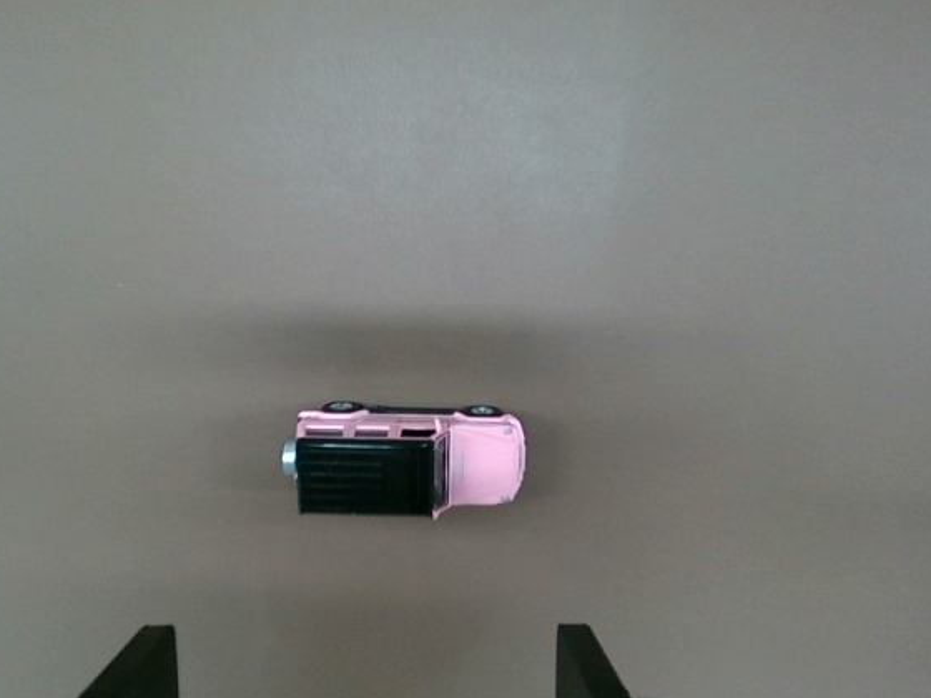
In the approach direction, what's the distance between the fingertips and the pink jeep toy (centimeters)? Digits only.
15.7
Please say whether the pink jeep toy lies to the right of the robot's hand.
No
